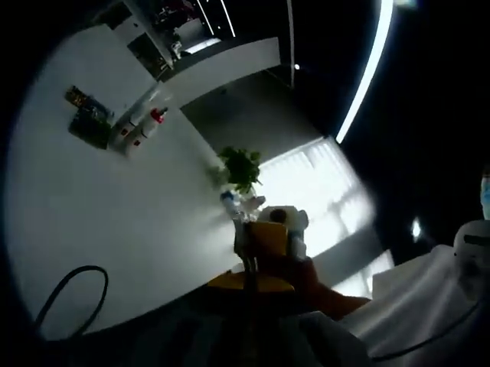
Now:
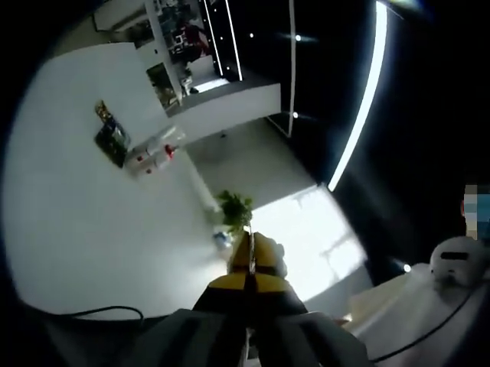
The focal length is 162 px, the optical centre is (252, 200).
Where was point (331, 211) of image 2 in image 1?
[339, 164]
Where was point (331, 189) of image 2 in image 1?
[338, 141]
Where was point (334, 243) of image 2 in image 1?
[344, 196]
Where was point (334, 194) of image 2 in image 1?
[342, 147]
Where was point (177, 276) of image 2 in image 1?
[184, 250]
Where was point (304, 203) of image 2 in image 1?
[311, 156]
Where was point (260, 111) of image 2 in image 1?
[258, 65]
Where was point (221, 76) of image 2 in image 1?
[212, 35]
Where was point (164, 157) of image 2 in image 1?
[153, 124]
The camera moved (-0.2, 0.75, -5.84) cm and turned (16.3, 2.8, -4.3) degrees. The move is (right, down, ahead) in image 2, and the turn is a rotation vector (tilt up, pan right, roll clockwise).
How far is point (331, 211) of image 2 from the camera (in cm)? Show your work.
Match in image 1: (339, 164)
Lens distortion: too large to triangulate
Depth by eye ≈ 268.3 cm
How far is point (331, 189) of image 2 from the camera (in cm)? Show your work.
Match in image 1: (338, 141)
Lens distortion: too large to triangulate
Depth by eye ≈ 253.2 cm
